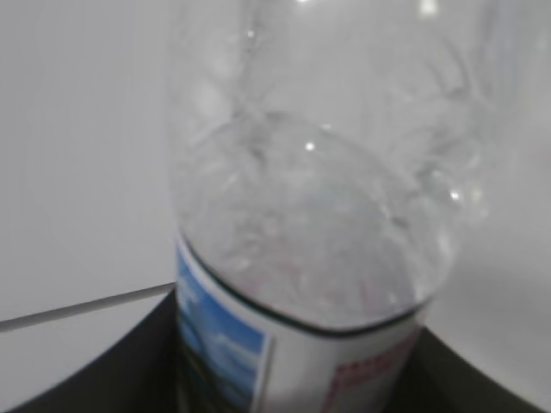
whats closer to the camera the surface at 168,317 or the surface at 154,157
=> surface at 168,317
How far off is the surface at 523,335 from whoever took this picture? [cm] Leave out the unit.
=> 23.5
Find the distance between the surface at 145,239 and the camera. [cm] Leave out the unit.
=> 35.7
depth from camera for the surface at 88,337
[cm] Leave out the unit.
=> 34.6
